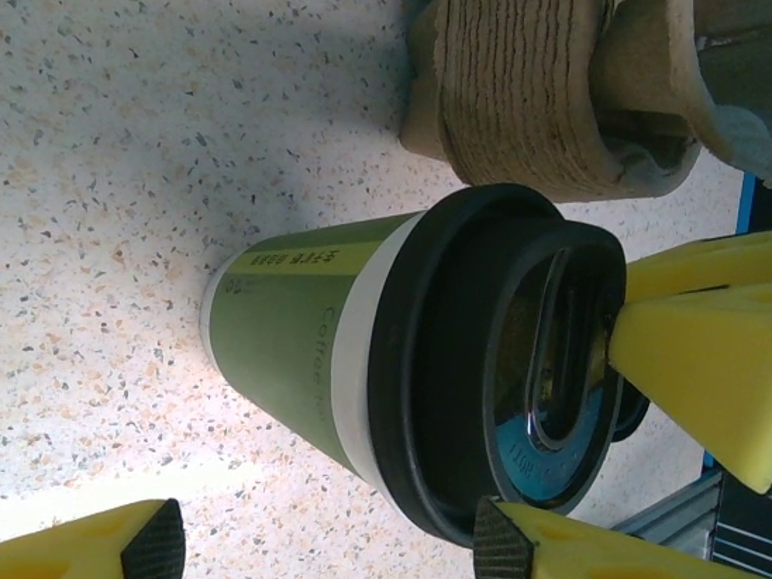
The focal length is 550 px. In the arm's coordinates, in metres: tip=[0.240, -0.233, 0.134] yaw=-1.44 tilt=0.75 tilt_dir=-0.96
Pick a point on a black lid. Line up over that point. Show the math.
Black lid: pixel (495, 388)
Spot straight below the gripper: (102, 386)
Gap right in the picture ≈ 0.043 m
Gap up in the picture ≈ 0.018 m
Picture right, in the arm's axes = (cos(yaw), sin(yaw)) = (cos(-1.44), sin(-1.44)) = (0.130, -0.991)
Picture up, in the arm's axes = (-sin(yaw), cos(yaw)) = (0.991, 0.130)
Move = gap right × picture right + gap up × picture up = 0.043 × (0.130, -0.991) + 0.018 × (0.991, 0.130) = (0.023, -0.040) m
Goal = tip + move = (0.240, -0.233) + (0.023, -0.040) = (0.263, -0.273) m
Length of the move = √(0.023² + (-0.040)²) = 0.046 m
Lined up before moving (within 0.02 m)? 0.046 ≥ 0.02, so no
